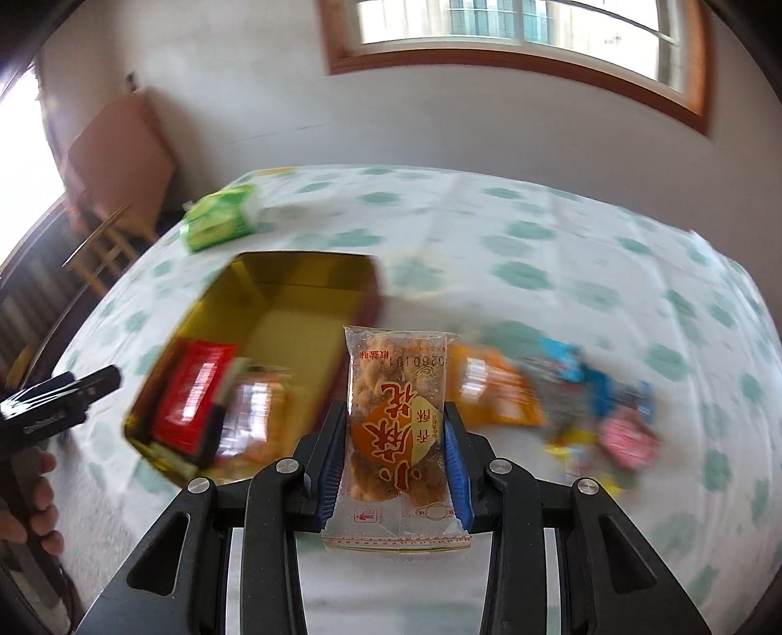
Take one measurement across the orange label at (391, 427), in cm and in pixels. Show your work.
Actual span: about 2.6 cm
Edge pixels: (369, 412), (426, 452)
Apparent span = sqrt((426 - 369)^2 + (452 - 412)^2) = 70 px
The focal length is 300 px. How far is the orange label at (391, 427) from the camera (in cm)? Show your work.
Depth = focal length * actual span / apparent span = 300 * 2.6 / 70 = 11.1 cm
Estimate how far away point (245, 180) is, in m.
0.636
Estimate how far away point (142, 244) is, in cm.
152.1
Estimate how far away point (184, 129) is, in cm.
130.4
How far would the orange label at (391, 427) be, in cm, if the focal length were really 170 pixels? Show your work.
Depth = focal length * actual span / apparent span = 170 * 2.6 / 70 = 6.3 cm
